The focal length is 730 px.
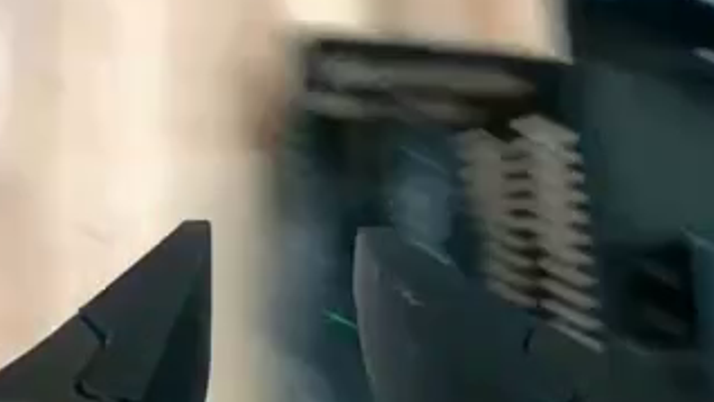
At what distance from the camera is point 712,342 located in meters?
0.290

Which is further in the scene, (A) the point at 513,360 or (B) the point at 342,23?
(B) the point at 342,23

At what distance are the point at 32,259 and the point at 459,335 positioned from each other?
0.575 feet

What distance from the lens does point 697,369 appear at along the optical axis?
294mm

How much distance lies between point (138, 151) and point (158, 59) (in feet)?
0.111

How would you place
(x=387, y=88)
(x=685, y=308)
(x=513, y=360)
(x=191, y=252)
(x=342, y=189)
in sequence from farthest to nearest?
(x=685, y=308) > (x=342, y=189) > (x=387, y=88) > (x=191, y=252) > (x=513, y=360)

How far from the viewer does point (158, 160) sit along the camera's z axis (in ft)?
0.781

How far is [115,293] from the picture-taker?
7.7cm

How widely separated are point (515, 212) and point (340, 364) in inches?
3.37

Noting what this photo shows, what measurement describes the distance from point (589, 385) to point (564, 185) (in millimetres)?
214

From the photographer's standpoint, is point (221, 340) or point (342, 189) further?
point (342, 189)

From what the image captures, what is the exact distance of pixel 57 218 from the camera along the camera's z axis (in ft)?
0.715

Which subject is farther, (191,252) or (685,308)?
(685,308)

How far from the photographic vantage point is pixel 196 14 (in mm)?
251

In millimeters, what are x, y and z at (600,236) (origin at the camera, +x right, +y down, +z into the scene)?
(81, 11, 268)

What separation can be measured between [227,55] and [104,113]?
0.051 meters

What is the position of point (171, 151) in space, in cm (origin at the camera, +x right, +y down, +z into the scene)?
(-6.3, -1.7, 24.1)

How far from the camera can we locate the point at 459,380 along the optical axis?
0.247ft

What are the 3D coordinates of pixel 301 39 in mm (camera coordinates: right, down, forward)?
(-16, -47, 210)

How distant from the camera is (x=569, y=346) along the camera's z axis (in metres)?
0.074

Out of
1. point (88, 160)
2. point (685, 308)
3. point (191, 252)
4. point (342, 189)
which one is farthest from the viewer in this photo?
point (685, 308)

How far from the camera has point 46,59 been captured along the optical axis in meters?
0.221
